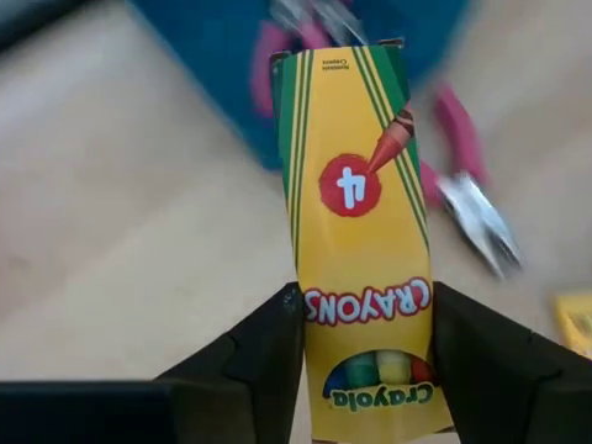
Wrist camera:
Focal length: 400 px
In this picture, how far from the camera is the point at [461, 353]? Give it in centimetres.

7.9 centimetres

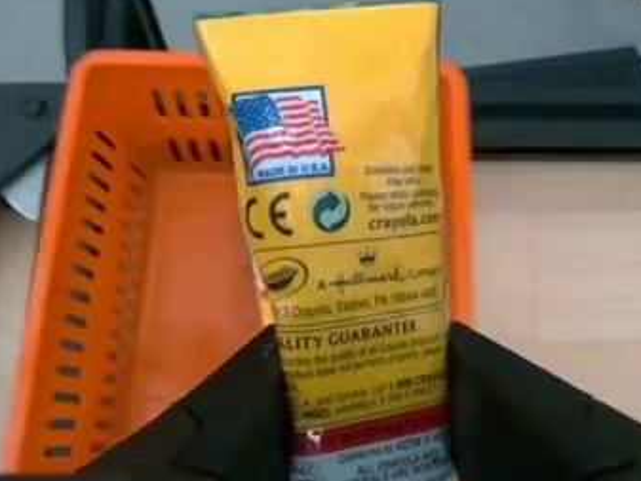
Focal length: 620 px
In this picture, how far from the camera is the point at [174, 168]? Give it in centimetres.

23.4 centimetres

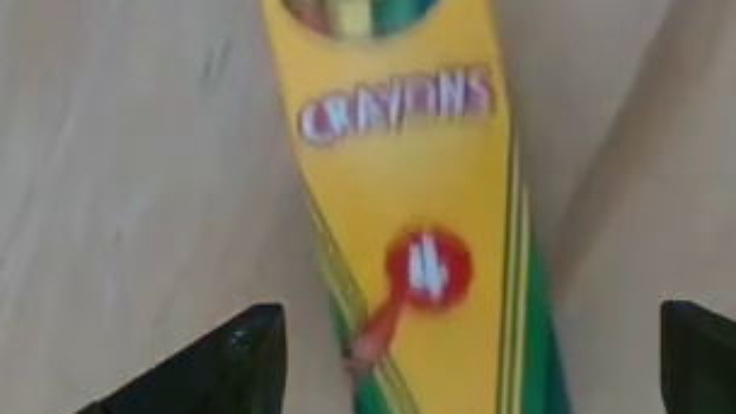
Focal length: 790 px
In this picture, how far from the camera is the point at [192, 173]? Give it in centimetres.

15.6 centimetres

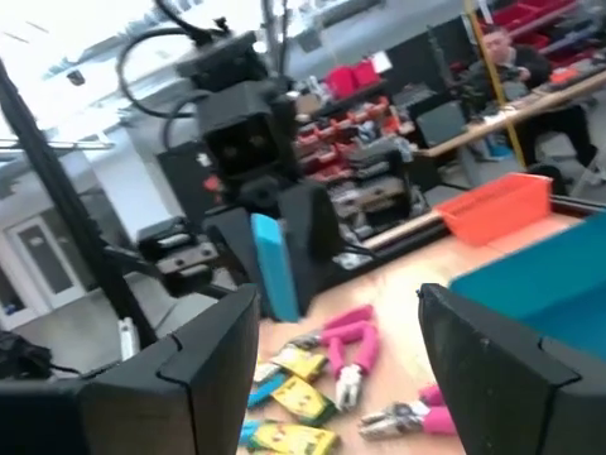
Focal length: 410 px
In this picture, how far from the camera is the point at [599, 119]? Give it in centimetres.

361.0 centimetres

